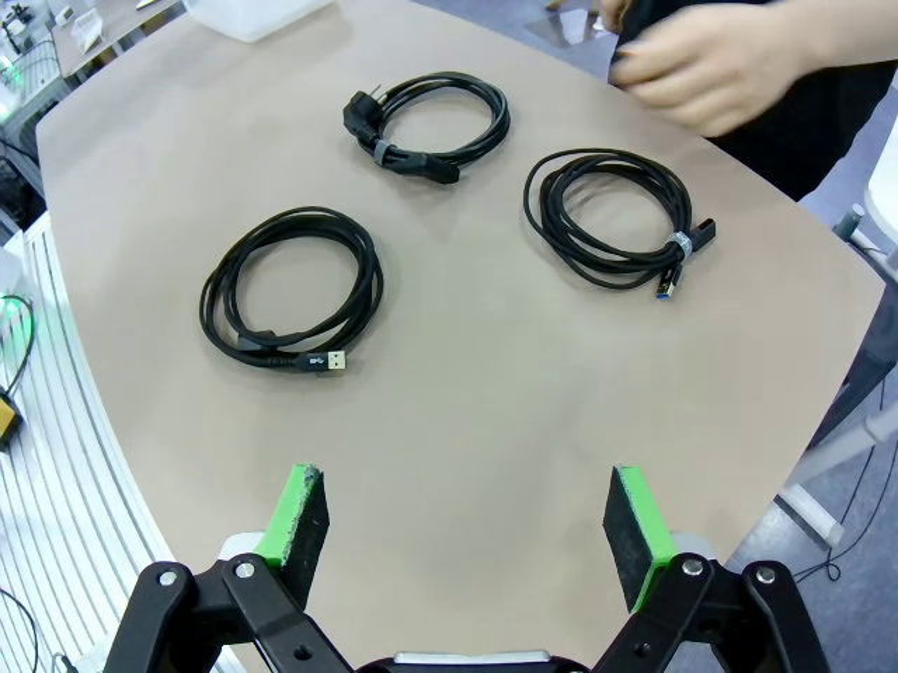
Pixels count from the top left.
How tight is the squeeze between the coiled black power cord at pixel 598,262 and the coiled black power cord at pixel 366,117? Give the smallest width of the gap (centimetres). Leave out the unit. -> 5.0
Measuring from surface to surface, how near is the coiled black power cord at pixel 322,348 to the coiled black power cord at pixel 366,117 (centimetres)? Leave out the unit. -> 5.8
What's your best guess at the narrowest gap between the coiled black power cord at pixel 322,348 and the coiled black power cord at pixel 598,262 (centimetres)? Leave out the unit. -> 12.3
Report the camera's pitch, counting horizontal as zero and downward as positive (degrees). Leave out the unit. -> 62
